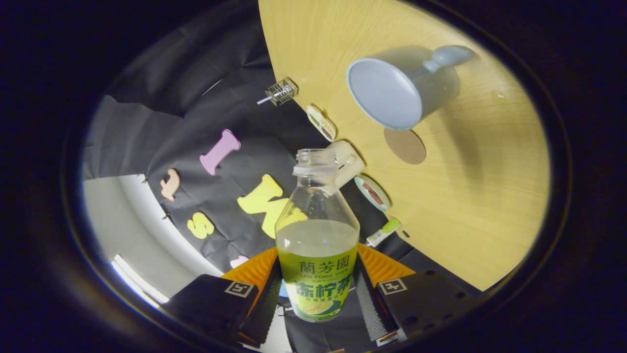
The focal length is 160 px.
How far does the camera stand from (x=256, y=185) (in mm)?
838

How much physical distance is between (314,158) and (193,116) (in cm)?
109.5

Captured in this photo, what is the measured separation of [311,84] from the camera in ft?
1.362

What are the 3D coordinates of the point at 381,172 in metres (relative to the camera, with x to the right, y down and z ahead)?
(0.200, -0.027, 0.466)

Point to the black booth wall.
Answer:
[196, 98]

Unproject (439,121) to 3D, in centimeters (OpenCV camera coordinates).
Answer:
(17.6, -9.7, 16.1)

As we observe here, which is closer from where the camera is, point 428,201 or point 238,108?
point 428,201

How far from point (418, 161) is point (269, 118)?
0.731 m

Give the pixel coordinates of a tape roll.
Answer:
(373,193)

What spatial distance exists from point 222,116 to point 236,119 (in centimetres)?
10.8

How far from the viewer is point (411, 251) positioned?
0.815m

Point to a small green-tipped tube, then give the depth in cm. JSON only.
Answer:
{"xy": [384, 232], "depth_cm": 62.3}

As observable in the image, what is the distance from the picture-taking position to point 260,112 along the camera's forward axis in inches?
28.73

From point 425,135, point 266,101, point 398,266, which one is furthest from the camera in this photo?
point 266,101

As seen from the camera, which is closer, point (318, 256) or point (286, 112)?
point (318, 256)

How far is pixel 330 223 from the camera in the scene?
0.320 feet

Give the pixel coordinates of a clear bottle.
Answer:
[317, 235]

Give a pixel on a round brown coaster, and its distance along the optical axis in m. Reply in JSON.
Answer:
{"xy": [404, 146], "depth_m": 0.281}

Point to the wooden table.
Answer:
[470, 195]

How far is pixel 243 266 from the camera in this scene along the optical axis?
0.294ft

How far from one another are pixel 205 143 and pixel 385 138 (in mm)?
959

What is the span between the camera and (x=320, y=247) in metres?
0.090

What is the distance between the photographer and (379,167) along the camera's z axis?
46.0cm
